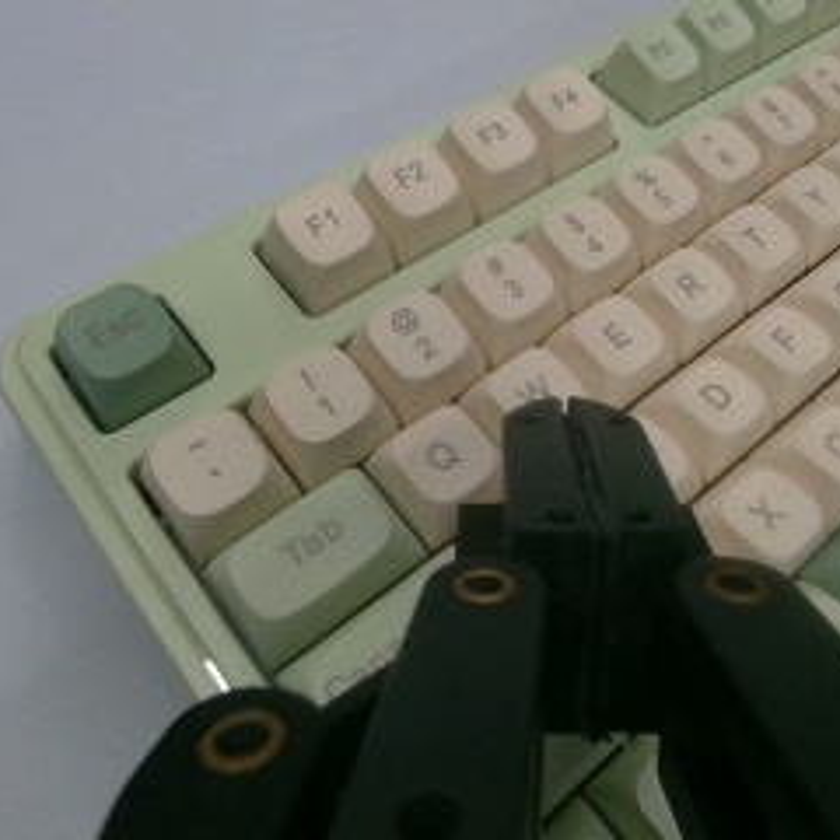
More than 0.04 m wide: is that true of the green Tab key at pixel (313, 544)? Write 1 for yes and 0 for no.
0

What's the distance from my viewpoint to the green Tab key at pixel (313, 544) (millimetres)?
107

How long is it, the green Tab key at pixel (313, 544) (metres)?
0.027

